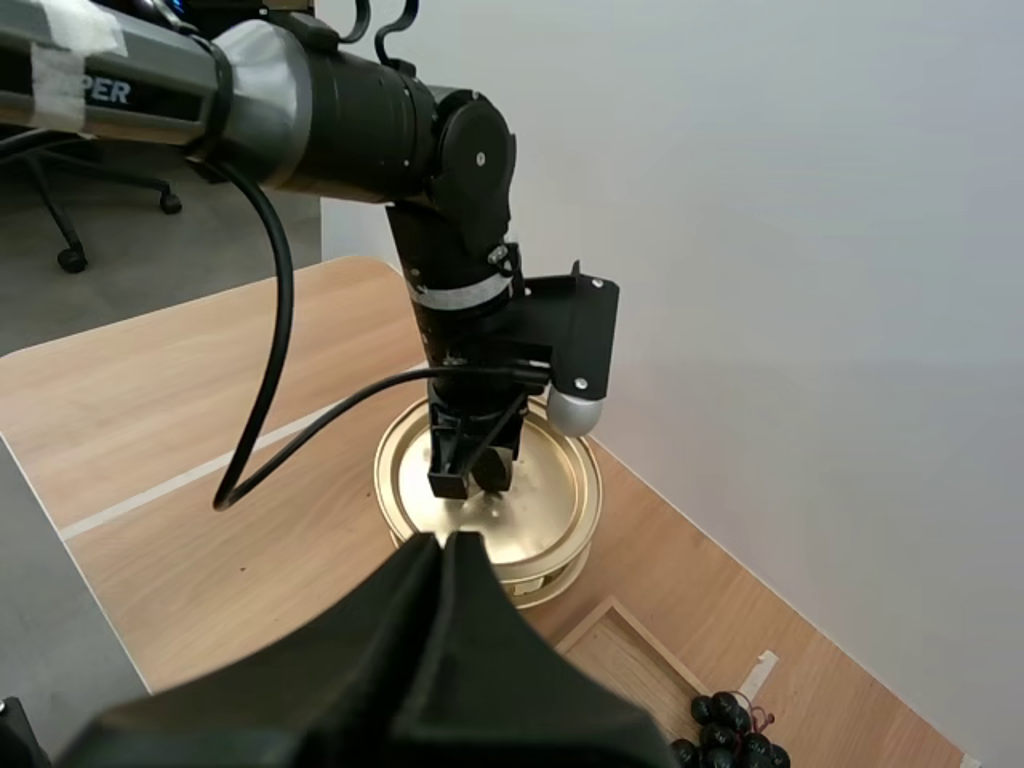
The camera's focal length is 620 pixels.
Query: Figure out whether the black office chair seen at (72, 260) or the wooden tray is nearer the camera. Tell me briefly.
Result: It's the wooden tray.
